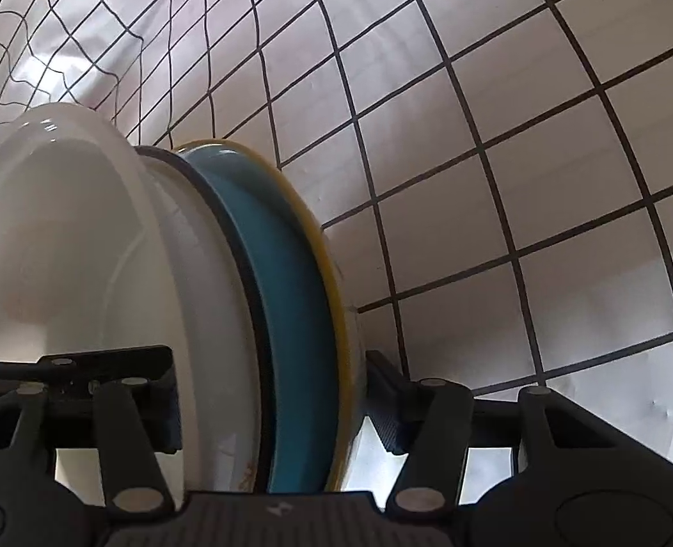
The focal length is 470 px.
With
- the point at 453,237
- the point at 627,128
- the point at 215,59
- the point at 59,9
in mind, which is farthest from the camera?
the point at 59,9

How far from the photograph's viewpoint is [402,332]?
17.3 cm

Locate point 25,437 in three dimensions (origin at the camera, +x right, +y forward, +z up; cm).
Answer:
(-4.9, 6.1, -2.8)

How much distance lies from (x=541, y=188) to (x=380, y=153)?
69 mm

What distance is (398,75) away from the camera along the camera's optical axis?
0.183 metres

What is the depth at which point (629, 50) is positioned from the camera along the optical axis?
121 millimetres

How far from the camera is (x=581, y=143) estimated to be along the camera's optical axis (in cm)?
13.4

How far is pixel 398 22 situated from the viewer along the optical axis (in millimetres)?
184

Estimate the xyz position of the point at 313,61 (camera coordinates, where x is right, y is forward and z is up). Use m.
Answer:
(-0.009, 0.216, 0.103)

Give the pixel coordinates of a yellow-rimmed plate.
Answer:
(340, 302)

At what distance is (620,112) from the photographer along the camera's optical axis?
12.4 cm

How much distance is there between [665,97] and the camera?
114mm

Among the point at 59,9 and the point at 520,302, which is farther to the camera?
the point at 59,9

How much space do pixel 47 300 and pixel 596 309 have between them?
0.176m

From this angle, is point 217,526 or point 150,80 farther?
point 150,80

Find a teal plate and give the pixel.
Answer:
(286, 302)

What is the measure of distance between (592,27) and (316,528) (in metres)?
0.164

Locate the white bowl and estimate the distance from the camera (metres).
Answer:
(68, 276), 0.139 metres

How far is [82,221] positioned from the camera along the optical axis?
5.10 inches

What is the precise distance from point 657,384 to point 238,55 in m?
0.267
